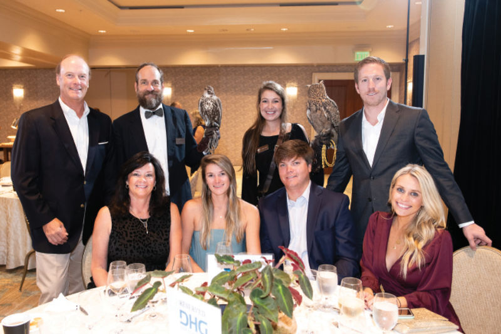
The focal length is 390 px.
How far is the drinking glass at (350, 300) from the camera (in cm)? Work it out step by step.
Opposite edges: (349, 276), (353, 329)
Actual size ≈ 17.1 cm
Size in the image = sqrt((353 - 349)^2 + (329 - 276)^2) = 53 px
Distance = focal length * actual size / size in the image = 390 * 17.1 / 53 = 125.8 cm
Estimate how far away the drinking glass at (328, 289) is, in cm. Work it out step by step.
Opposite edges: (327, 264), (327, 308)
Actual size ≈ 15.6 cm
Size in the image = 308 - 264 = 44 px
Distance = focal length * actual size / size in the image = 390 * 15.6 / 44 = 138.3 cm
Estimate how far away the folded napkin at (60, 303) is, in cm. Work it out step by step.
Opposite edges: (46, 308), (78, 306)
Actual size ≈ 11.8 cm
Size in the image = sqrt((78 - 46)^2 + (308 - 306)^2) = 32 px
Distance = focal length * actual size / size in the image = 390 * 11.8 / 32 = 143.8 cm
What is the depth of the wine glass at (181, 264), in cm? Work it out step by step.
Opposite edges: (172, 268), (192, 268)
Actual size ≈ 7.9 cm
Size in the image = 192 - 172 = 20 px
Distance = focal length * actual size / size in the image = 390 * 7.9 / 20 = 154.1 cm
